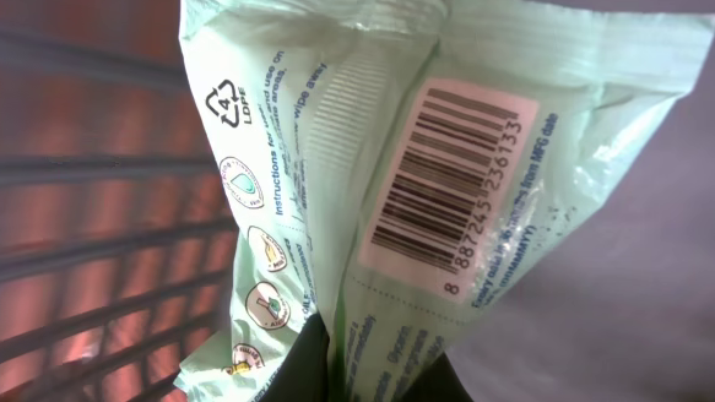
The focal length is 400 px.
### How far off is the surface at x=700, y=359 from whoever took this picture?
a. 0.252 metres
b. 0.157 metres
b

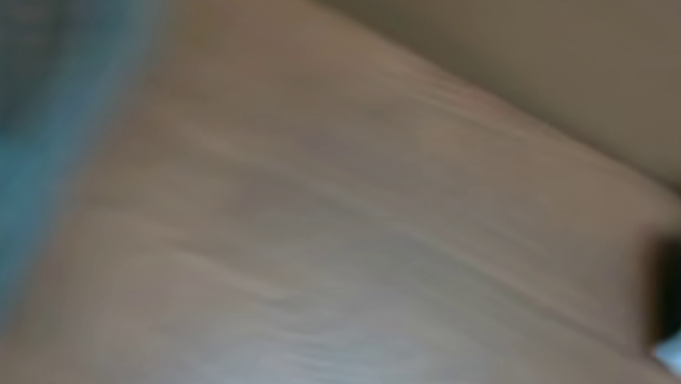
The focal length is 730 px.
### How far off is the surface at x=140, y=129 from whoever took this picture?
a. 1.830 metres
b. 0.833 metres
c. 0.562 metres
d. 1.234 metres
c

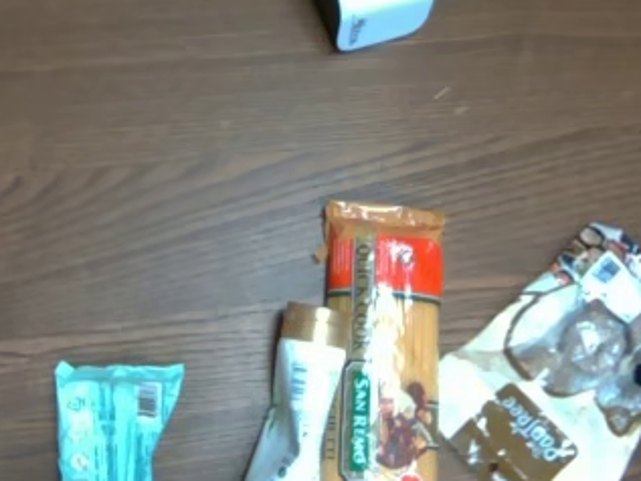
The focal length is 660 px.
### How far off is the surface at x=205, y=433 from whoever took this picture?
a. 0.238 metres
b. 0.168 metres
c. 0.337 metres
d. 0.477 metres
d

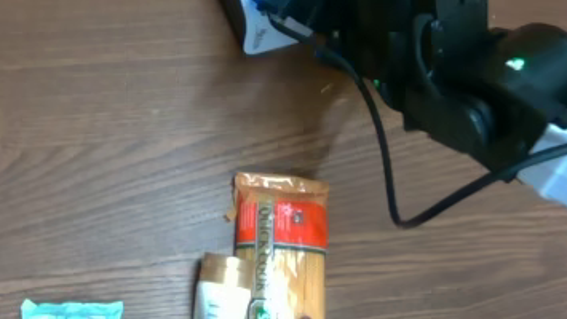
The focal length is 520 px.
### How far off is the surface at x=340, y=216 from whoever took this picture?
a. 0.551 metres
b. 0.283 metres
a

